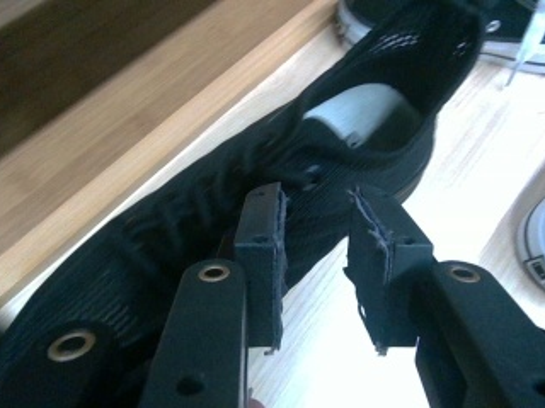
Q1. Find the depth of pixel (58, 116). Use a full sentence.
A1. Pixel (58, 116) lies at roughly 10.1 in from the camera.

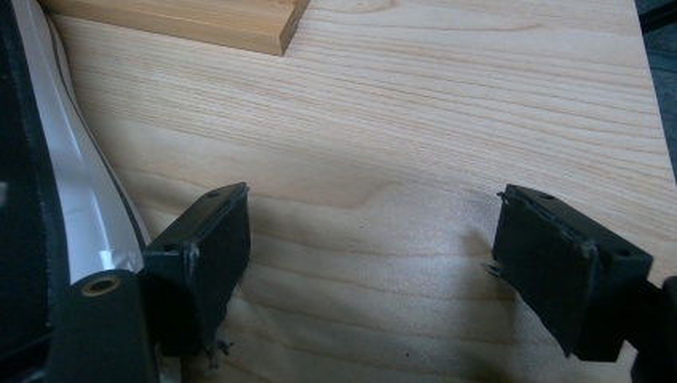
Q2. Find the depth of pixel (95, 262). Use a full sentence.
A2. Pixel (95, 262) lies at roughly 3.1 in from the camera.

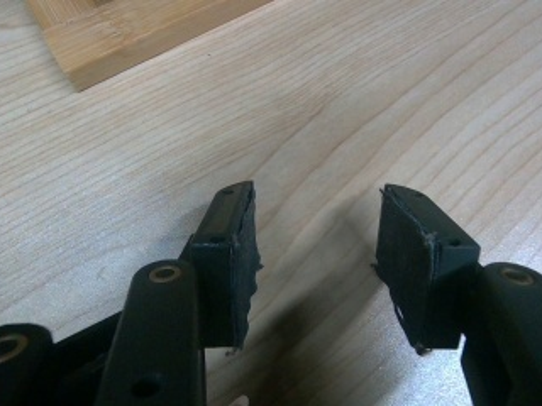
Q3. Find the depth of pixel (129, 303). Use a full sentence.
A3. Pixel (129, 303) lies at roughly 2.5 in from the camera.

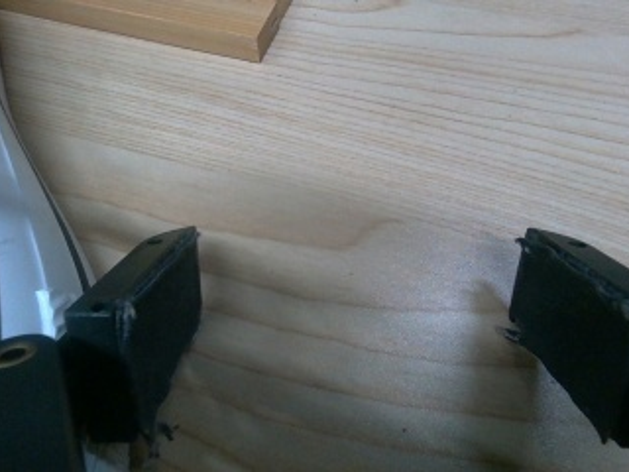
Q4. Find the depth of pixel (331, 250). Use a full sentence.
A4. Pixel (331, 250) lies at roughly 4.4 in from the camera.

